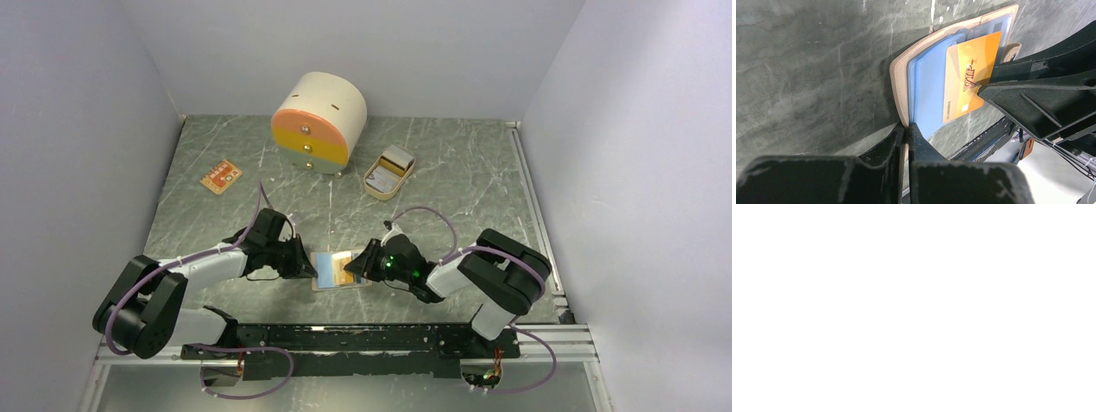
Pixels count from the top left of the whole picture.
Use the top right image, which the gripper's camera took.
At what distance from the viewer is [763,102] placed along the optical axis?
0.09 meters

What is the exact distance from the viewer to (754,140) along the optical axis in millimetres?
92

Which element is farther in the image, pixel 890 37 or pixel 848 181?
pixel 890 37

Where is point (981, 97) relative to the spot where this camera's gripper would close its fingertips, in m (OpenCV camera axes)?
(0.066, -0.023, 0.017)

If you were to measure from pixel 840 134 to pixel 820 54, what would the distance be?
0.06 m

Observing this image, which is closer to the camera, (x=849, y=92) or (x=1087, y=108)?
(x=849, y=92)

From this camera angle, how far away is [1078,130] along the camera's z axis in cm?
16.5

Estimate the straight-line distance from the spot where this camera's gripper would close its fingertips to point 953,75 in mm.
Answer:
56

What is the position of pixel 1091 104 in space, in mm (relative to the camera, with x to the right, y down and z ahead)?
(144, 1, 149)

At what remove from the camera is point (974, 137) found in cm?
30.5

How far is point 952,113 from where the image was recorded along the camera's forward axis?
0.610 feet

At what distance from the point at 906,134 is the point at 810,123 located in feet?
0.20

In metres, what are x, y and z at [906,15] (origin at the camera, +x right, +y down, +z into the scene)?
(-0.006, -0.054, 0.112)

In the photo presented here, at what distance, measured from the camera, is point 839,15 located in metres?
0.09

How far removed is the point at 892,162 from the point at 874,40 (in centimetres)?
7.0

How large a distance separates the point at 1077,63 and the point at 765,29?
0.23 meters

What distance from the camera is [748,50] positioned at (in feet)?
0.24

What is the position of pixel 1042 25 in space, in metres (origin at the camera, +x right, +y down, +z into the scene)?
(0.178, -0.109, 0.254)

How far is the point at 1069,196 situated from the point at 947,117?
3.569 feet

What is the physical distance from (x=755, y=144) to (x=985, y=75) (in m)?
0.17

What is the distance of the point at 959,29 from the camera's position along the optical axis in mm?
143

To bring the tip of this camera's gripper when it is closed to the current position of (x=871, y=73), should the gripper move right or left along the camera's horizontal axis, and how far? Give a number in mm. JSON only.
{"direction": "left", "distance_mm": 22}

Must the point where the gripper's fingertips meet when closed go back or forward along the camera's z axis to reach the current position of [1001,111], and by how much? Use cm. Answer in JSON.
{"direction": "forward", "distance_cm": 2.2}

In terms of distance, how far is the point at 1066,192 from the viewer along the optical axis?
88.8cm

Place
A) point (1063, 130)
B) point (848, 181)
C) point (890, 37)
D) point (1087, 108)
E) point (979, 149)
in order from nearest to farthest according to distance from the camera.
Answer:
point (848, 181)
point (890, 37)
point (1087, 108)
point (1063, 130)
point (979, 149)

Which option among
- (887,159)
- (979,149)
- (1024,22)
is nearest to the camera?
(887,159)

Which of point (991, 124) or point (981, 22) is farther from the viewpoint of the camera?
point (991, 124)
